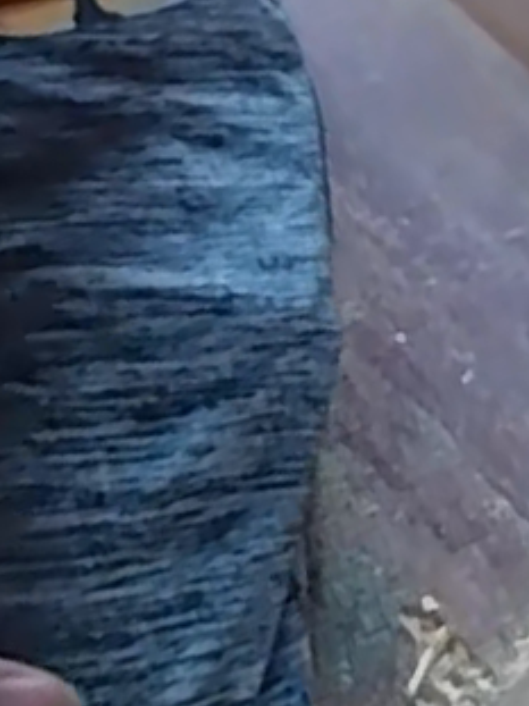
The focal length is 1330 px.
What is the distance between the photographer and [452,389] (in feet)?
1.52

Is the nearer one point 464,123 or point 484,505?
point 484,505

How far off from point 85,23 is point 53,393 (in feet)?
0.34

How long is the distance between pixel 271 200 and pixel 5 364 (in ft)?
0.33

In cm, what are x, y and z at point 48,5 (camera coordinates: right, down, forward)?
(-5.7, -9.2, 35.0)

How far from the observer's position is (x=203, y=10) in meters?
0.40

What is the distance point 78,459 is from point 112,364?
0.090 ft

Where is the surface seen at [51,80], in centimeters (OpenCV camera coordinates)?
(-6.1, -7.8, 38.0)

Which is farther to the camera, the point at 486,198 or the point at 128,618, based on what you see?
the point at 486,198

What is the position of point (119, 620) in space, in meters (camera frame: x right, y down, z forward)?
(-0.037, 0.069, 0.364)

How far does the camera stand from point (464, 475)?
45.6cm

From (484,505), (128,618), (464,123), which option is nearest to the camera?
(128,618)

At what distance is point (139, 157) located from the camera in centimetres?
38.7

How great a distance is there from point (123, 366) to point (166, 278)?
2.8cm

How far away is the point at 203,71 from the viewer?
406 mm

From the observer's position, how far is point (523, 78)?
501 millimetres

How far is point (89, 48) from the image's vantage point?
383mm

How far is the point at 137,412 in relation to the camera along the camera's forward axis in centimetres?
37.6

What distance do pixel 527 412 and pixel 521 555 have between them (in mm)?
49

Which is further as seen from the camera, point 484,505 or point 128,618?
point 484,505

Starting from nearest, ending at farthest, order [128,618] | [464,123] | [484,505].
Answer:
[128,618], [484,505], [464,123]

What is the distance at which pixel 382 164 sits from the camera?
19.43 inches

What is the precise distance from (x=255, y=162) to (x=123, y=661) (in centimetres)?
15.1
